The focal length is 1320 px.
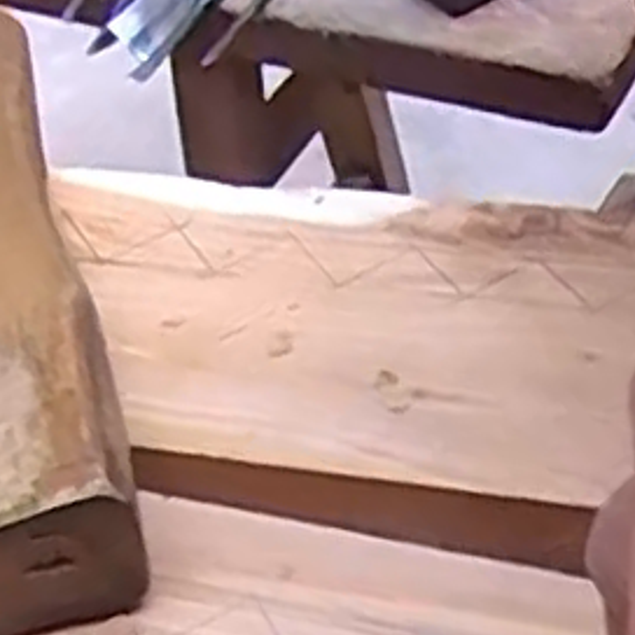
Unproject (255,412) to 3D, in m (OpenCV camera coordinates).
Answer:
(-0.019, 0.029, 0.401)

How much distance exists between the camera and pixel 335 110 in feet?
3.046

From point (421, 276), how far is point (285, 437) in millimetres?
75

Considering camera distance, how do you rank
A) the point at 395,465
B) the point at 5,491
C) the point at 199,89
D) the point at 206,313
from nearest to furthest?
1. the point at 5,491
2. the point at 395,465
3. the point at 206,313
4. the point at 199,89

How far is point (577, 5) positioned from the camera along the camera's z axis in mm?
693

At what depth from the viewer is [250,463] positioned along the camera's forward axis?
389 mm

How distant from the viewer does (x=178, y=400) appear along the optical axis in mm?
407

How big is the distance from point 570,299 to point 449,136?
85.4cm

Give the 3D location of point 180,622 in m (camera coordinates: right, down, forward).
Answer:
(-0.035, 0.079, 0.346)

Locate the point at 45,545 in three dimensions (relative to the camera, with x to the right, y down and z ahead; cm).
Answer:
(-6.6, 5.5, 32.5)

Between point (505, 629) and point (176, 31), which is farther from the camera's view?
point (176, 31)

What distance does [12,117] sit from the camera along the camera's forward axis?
466mm

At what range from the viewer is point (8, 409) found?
348 mm

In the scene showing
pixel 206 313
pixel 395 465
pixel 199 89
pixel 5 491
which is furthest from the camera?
pixel 199 89

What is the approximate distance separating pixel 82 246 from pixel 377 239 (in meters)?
0.103

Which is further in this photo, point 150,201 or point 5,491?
point 150,201

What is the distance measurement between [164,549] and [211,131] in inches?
20.88

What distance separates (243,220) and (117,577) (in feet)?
0.506

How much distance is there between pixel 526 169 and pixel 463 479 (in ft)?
3.139

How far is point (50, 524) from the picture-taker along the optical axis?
0.320 m

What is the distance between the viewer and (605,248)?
430 millimetres

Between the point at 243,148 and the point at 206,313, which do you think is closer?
the point at 206,313

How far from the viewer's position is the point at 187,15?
2.354ft
